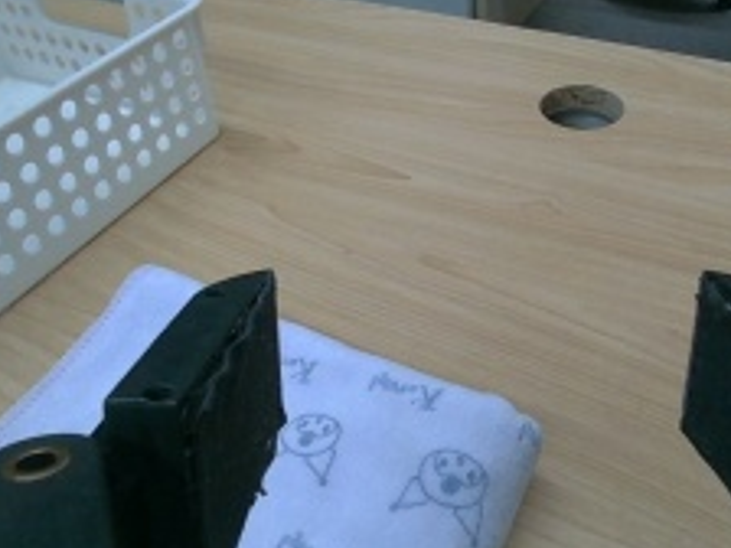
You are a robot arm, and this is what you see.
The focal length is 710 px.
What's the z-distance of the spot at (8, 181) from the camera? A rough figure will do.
32 centimeters
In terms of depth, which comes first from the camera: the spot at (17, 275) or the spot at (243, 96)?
the spot at (17, 275)
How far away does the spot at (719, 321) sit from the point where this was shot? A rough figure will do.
9 centimeters
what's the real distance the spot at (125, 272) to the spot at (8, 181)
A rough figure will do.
7 centimeters
